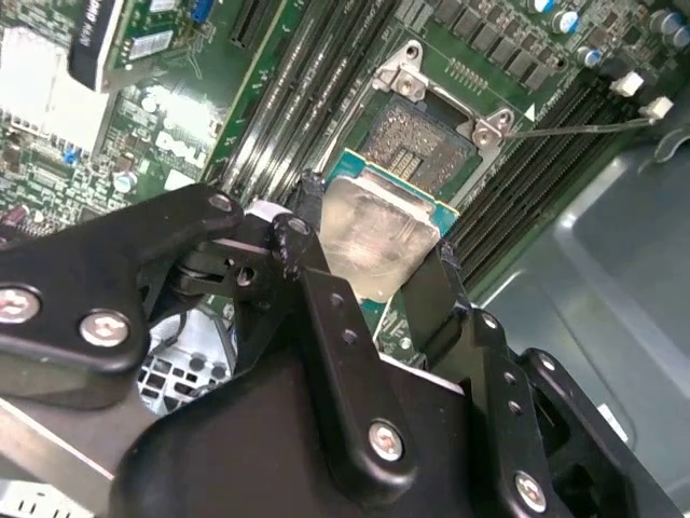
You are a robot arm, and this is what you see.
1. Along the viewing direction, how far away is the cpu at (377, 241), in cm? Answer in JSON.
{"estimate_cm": 14.5}
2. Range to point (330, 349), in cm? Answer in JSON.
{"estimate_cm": 7.3}
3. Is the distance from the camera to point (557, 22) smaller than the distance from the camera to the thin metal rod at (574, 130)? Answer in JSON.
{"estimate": true}
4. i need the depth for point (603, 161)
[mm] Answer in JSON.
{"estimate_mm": 219}
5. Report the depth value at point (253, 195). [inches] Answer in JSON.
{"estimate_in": 8.8}
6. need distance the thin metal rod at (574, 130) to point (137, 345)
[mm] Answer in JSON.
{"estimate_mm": 217}
